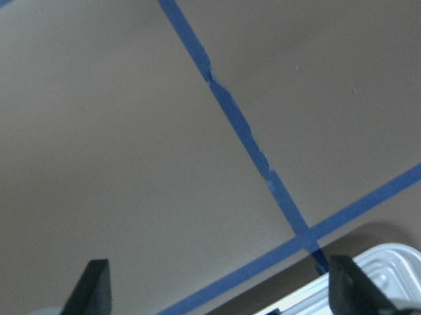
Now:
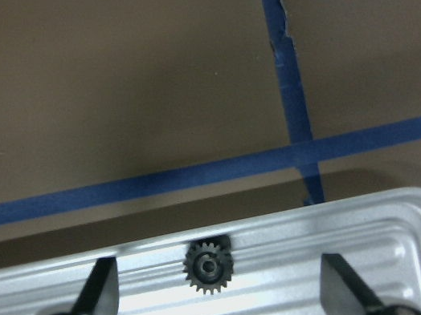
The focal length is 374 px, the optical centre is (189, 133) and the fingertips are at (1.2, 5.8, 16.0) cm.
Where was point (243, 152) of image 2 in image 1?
[268, 250]
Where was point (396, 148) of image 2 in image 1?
[363, 216]
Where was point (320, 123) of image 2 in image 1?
[310, 216]
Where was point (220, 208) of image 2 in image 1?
[267, 290]
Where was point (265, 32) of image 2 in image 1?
[257, 172]
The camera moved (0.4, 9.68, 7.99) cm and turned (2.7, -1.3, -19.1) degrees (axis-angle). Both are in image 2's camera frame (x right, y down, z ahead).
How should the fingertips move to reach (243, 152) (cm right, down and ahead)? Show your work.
In image 1: (268, 250)
Lens distortion: small
With the camera's turn undone = (268, 250) rotated by (-2.7, 1.3, 19.1) degrees = (232, 291)
Shift in y = 291 − 152 = 139 px
Pixels from centre = 291 − 133 = 158 px
Depth = (focal length × move down − pixels from centre × move ahead) / shift = (374 × 9.68 − 158 × 7.99) / 139 = (3620.32 − 1262.42) / 139 = 2357.9 / 139 = 17.0 cm
Right of the camera = (x − centre x) × depth / focal length = (243 − 189) × 17.0 / 374 = 2.5 cm
Down from the camera = (y − centre y) × depth / focal length = (152 − 133) × 17.0 / 374 = 0.9 cm
From the fingertips = (right, down, depth) − fingertips = (2.5, 0.9, 17.0) − (1.2, 5.8, 16.0) = (1.3, -4.9, 1.0) cm
Between the fingers? no
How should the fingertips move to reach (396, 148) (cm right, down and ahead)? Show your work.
In image 1: (363, 216)
Lens distortion: small
With the camera's turn undone = (363, 216) rotated by (-2.7, 1.3, 19.1) degrees = (335, 291)
Shift in y = 291 − 148 = 143 px
Pixels from centre = 291 − 133 = 158 px
Depth = (focal length × move down − pixels from centre × move ahead) / shift = (374 × 9.68 − 158 × 7.99) / 143 = (3620.32 − 1262.42) / 143 = 2357.9 / 143 = 16.5 cm
Right of the camera = (x − centre x) × depth / focal length = (396 − 189) × 16.5 / 374 = 9.1 cm
Down from the camera = (y − centre y) × depth / focal length = (148 − 133) × 16.5 / 374 = 0.7 cm
From the fingertips = (right, down, depth) − fingertips = (9.1, 0.7, 16.5) − (1.2, 5.8, 16.0) = (7.9, -5.1, 0.5) cm
Between the fingers? no
